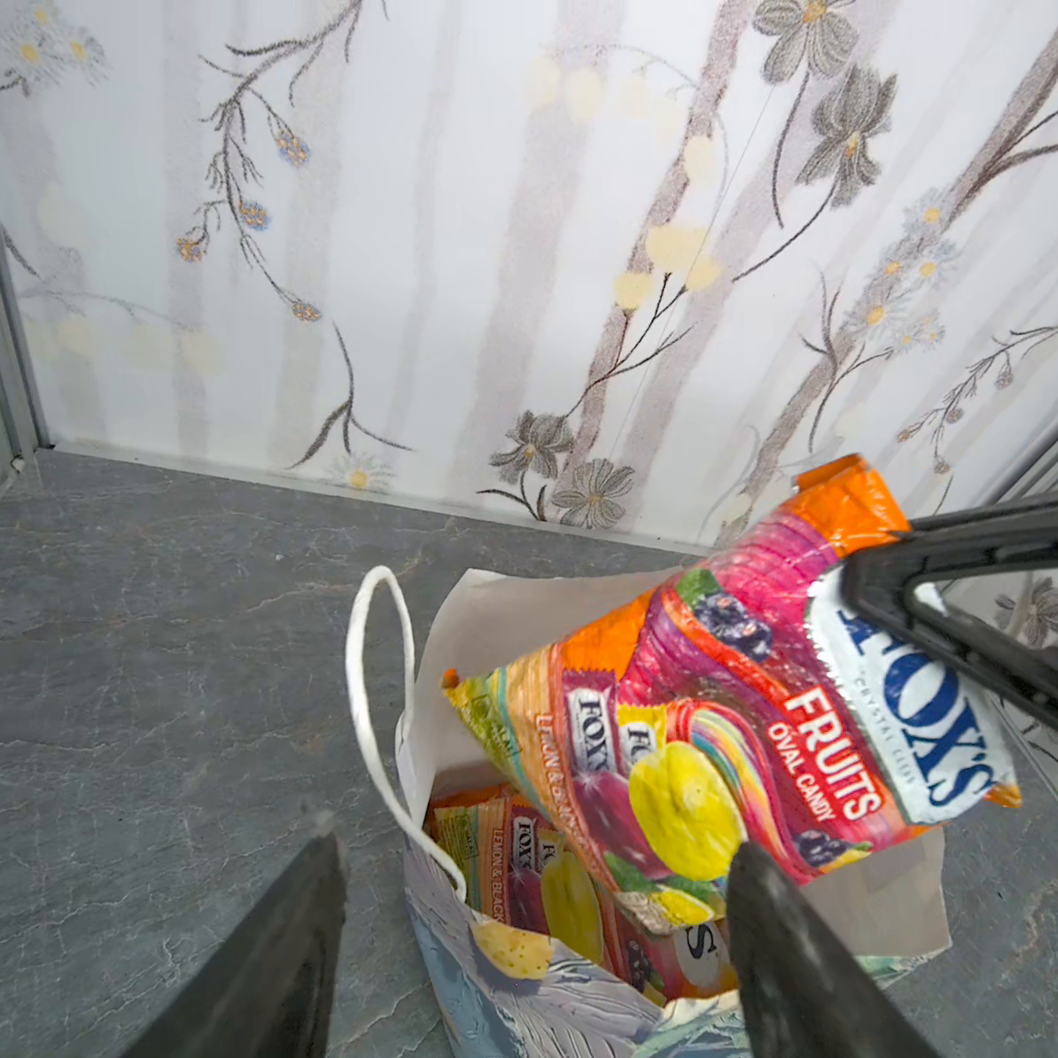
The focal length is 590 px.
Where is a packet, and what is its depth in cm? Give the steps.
Location: (733, 714)
Edges: (561, 834), (903, 643)
Size in the image = sqrt((903 - 561)^2 + (834 - 643)^2) = 392 px
Physical size: about 13.0 cm
Distance = focal length * physical size / size in the image = 590 * 13.0 / 392 = 19.6 cm
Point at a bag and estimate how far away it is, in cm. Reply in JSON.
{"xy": [526, 999], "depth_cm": 19.2}
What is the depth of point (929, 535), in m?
0.151
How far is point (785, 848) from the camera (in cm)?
17.6
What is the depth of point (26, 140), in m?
0.442
